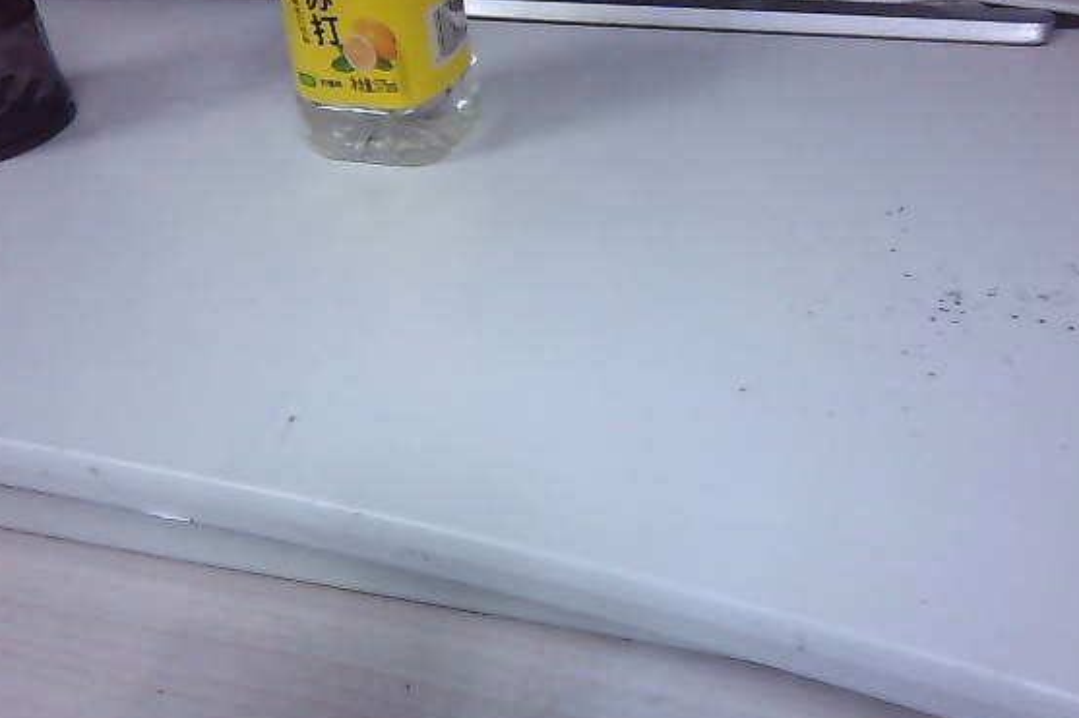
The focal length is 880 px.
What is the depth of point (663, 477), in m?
0.196
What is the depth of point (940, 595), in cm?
17.0
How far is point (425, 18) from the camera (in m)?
0.287
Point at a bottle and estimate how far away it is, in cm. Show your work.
Position in the image: (386, 89)
Edge pixels: (293, 68), (471, 68)
Size in the image = 471 - 293 = 178 px
Actual size ≈ 6.1 cm
Depth = focal length * actual size / size in the image = 880 * 6.1 / 178 = 30.2 cm
